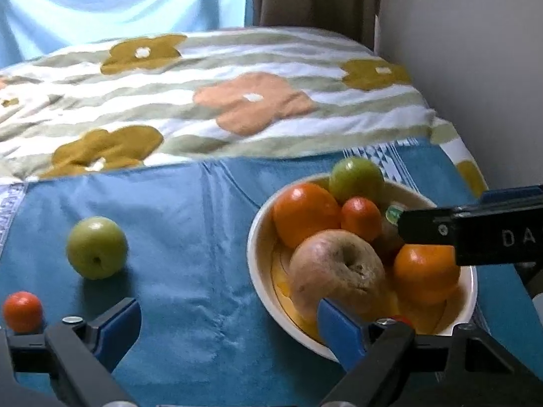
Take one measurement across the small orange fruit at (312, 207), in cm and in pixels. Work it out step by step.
Physical size ≈ 5.4 cm
Edges: (275, 225), (334, 198)
Size in the image = √((334 − 275)² + (225 − 198)²) = 65 px
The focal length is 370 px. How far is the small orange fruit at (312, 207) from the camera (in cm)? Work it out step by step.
Depth = focal length × physical size / size in the image = 370 × 5.4 / 65 = 30.7 cm
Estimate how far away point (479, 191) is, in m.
0.618
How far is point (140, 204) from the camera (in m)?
0.379
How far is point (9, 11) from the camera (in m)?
1.219
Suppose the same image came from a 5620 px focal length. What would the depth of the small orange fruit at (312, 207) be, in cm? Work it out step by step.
Depth = focal length × physical size / size in the image = 5620 × 5.4 / 65 = 466.9 cm
